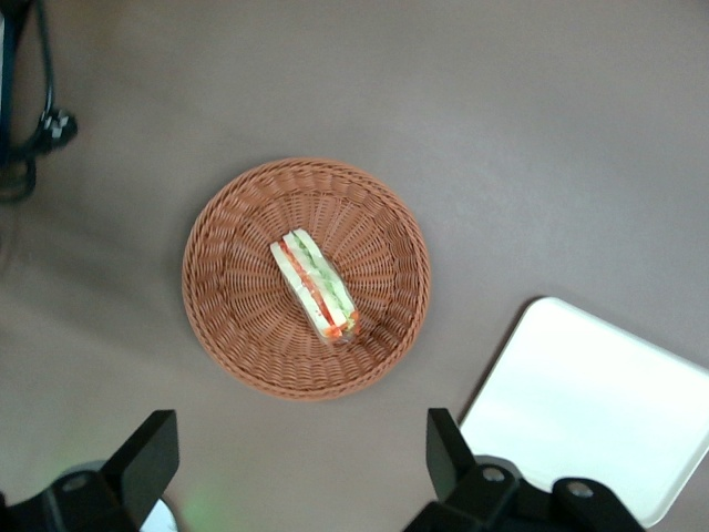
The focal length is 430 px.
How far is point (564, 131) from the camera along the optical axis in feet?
1.809

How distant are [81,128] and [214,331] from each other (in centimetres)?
28.8

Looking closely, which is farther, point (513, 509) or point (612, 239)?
point (612, 239)

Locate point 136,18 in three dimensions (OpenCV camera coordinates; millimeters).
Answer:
(-252, -290, 488)

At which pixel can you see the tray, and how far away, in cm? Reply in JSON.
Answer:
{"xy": [598, 399], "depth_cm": 62.7}

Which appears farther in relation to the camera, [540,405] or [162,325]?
[540,405]

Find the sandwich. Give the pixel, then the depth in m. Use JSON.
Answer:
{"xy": [315, 286], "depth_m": 0.466}

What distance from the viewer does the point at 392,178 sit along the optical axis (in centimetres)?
54.5

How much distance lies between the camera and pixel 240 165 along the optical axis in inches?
20.77

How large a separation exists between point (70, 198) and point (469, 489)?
1.903ft

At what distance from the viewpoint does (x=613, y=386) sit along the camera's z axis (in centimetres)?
62.4

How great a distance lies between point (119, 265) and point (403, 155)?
38.4 centimetres

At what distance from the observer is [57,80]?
19.43 inches

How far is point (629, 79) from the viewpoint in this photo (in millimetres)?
545

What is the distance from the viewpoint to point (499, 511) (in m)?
0.092

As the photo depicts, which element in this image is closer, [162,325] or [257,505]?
[162,325]

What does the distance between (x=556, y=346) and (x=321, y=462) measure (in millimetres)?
373

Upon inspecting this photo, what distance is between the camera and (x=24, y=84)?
0.490 m

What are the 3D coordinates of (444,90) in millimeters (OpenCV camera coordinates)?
(108, -224, 530)
